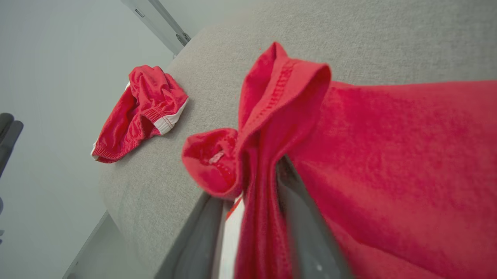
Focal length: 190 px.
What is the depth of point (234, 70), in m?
0.26
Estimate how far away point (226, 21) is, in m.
0.40
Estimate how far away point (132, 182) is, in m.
0.28
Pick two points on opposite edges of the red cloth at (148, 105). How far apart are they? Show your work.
Actual size ~ 14.6 cm
Opposite edges: (124, 155), (165, 73)
Size in pixels = sqrt((165 - 124)**2 + (155 - 73)**2) = 92 px
